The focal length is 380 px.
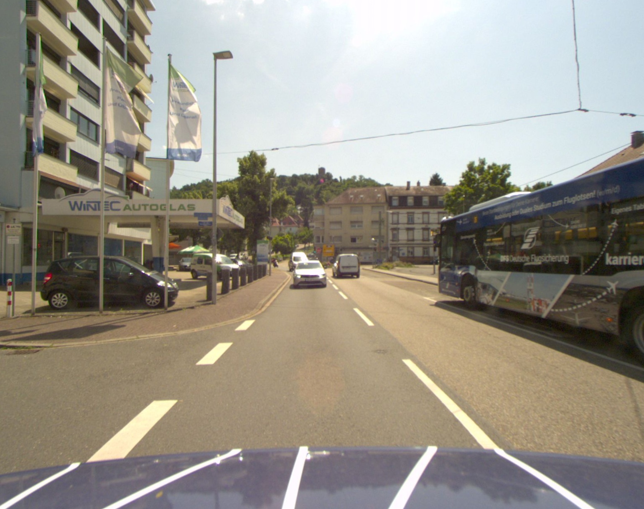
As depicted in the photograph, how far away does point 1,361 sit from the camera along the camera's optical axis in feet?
21.6

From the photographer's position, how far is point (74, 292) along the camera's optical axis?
1069cm

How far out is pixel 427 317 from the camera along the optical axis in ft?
34.0

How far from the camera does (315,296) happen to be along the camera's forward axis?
16.1 meters

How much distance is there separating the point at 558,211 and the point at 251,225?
37.3 metres

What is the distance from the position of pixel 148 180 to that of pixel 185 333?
2821cm

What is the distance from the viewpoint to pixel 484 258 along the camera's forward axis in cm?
1026

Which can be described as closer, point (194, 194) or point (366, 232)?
point (194, 194)

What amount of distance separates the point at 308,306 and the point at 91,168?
70.0 ft

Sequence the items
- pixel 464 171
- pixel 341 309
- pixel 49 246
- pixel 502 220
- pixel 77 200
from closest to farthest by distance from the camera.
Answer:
pixel 502 220
pixel 341 309
pixel 77 200
pixel 49 246
pixel 464 171

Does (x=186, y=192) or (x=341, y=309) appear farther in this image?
(x=186, y=192)

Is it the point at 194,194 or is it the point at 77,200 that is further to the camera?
the point at 194,194

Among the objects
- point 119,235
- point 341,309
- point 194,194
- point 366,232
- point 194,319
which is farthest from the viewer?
point 366,232

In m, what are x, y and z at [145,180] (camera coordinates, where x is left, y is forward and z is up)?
(15.68, 32.93, 6.54)

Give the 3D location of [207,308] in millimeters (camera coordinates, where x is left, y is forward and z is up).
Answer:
(3731, 12057, -1725)

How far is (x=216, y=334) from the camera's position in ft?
28.4

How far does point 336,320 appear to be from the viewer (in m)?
10.1

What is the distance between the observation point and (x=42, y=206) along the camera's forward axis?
1841 centimetres

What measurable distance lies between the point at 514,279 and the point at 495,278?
2.75 feet

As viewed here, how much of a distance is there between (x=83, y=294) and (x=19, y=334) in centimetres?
256

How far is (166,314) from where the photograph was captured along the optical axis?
425 inches

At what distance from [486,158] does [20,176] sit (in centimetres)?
4158

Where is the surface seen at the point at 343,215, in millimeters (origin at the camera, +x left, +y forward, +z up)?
(-4049, 77858, 7922)
